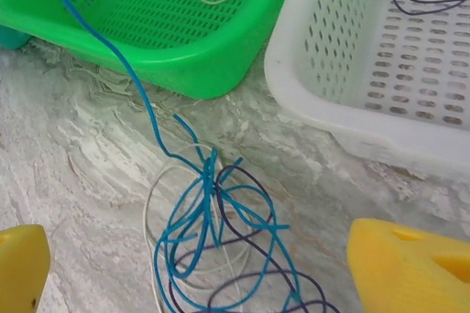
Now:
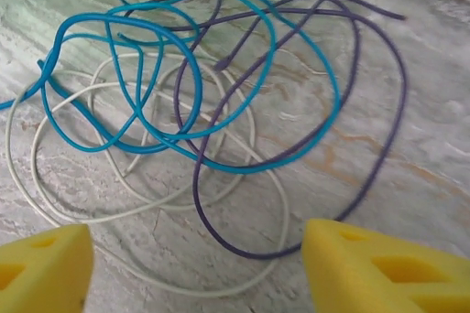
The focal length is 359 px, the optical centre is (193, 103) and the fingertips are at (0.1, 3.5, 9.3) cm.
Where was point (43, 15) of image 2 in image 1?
[129, 132]
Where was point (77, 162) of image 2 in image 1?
[141, 232]
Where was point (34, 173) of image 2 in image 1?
[115, 236]
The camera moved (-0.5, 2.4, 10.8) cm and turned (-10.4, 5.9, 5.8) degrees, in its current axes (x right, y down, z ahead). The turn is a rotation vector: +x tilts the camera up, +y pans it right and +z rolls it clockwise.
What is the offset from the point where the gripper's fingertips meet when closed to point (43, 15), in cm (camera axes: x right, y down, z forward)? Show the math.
Same point in image 1: (129, 132)
Lens distortion: small
Without the rotation = (129, 132) rotated by (10.4, -5.9, -5.8) degrees = (90, 75)
Parallax in y = 75 - 15 = 60 px
Pixels from centre = 75 - 103 = -28 px
Depth = (focal length × move down - pixels from centre × move ahead) / parallax = (359 × 2.4 - (-28) × 10.8) / 60 = (861.6 - (-302.4)) / 60 = 1164 / 60 = 19.4 cm
Right of the camera = (x - centre x) × depth / focal length = (43 - 193) × 19.4 / 359 = -8.1 cm
Down from the camera = (y - centre y) × depth / focal length = (15 - 103) × 19.4 / 359 = -4.8 cm
Offset = (right, down, depth) - fingertips = (-8.1, -4.8, 19.4) - (0.1, 3.5, 9.3) = (-8.2, -8.3, 10.1) cm
Between the fingers? no
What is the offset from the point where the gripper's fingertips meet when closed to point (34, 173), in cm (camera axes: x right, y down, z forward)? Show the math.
Same point in image 1: (115, 236)
Lens distortion: small
Without the rotation = (115, 236) rotated by (10.4, -5.9, -5.8) degrees = (91, 177)
Parallax in x = 91 - 34 = 57 px
Pixels from centre = 91 - 193 = -102 px
Depth = (focal length × move right - pixels from centre × move ahead) / parallax = (359 × (-0.5) - (-102) × 10.8) / 57 = (-179.5 - (-1101.6)) / 57 = 922.1 / 57 = 16.2 cm
Right of the camera = (x - centre x) × depth / focal length = (34 - 193) × 16.2 / 359 = -7.2 cm
Down from the camera = (y - centre y) × depth / focal length = (173 - 103) × 16.2 / 359 = 3.2 cm
Offset = (right, down, depth) - fingertips = (-7.2, 3.2, 16.2) - (0.1, 3.5, 9.3) = (-7.3, -0.3, 6.9) cm
Between the fingers? no
